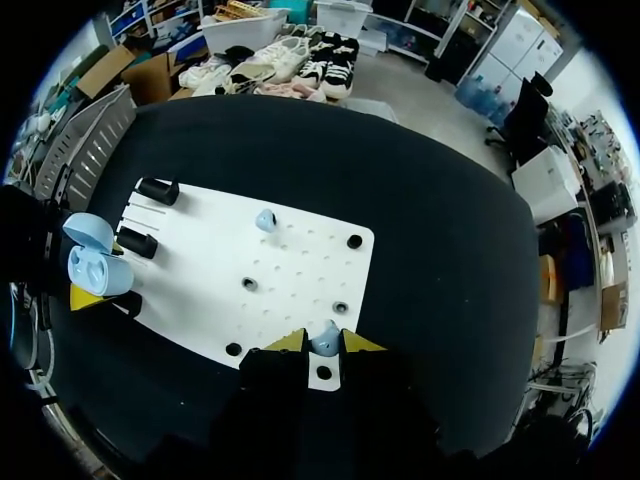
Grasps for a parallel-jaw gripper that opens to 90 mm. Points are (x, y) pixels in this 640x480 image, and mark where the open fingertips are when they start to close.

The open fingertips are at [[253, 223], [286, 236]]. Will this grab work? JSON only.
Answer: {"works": true}

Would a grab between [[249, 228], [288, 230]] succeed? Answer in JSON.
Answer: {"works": true}

